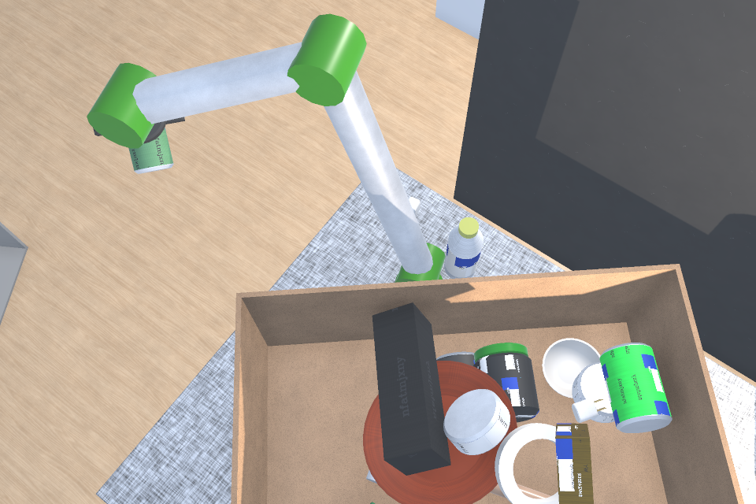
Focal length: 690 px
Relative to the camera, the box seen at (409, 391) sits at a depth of 0.906m.
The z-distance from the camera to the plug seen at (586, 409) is 0.985m.
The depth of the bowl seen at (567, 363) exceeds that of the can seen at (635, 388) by 0.158m.
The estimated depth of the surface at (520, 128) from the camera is 1.553m.
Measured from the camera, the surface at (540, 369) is 1.103m away.
